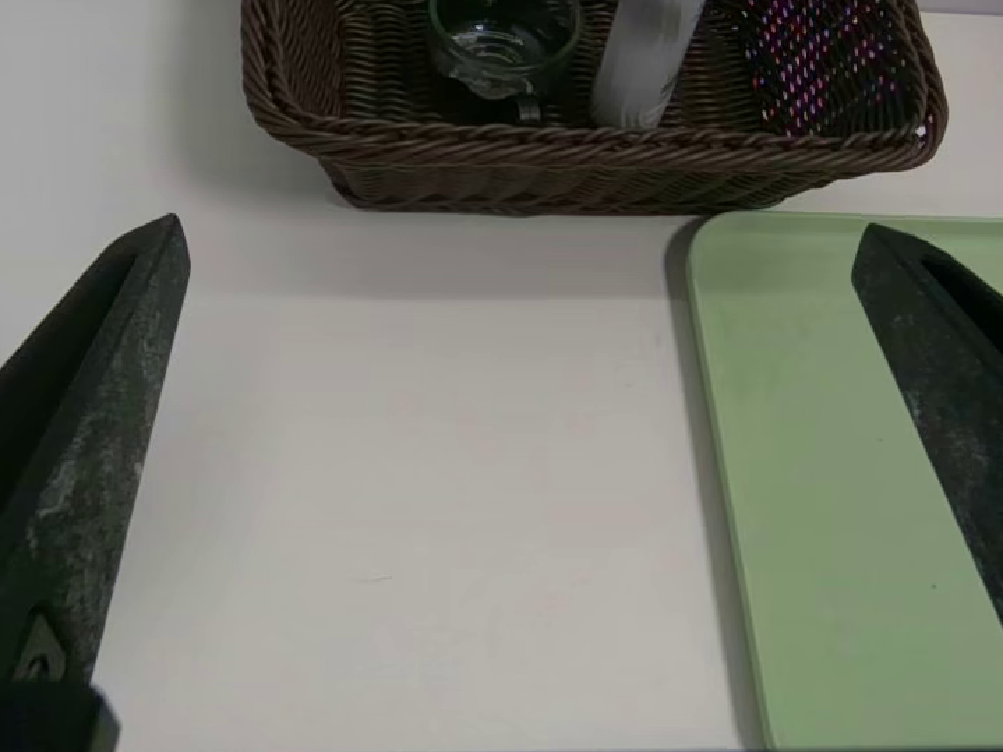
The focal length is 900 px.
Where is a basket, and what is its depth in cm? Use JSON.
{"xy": [809, 106], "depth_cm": 45.7}
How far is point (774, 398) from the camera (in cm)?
41.3
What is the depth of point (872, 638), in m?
0.362
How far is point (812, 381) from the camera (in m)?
0.419
